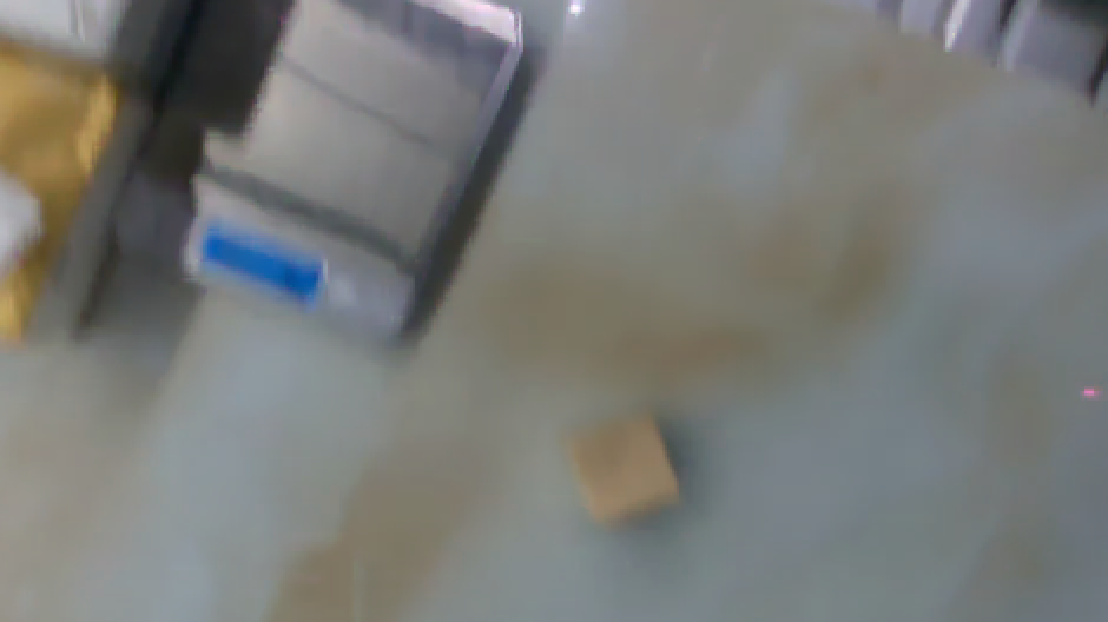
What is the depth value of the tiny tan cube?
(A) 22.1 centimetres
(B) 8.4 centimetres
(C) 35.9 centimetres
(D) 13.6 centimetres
C

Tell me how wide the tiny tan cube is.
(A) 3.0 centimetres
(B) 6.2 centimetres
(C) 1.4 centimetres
A

